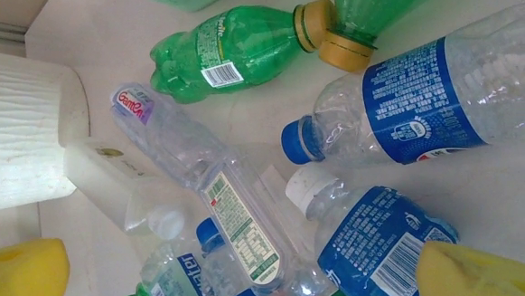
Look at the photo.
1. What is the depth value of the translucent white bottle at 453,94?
15 centimeters.
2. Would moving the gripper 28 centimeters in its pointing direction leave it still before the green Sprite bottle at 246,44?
No.
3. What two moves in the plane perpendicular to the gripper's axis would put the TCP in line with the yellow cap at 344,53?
6 centimeters right, 2 centimeters up.
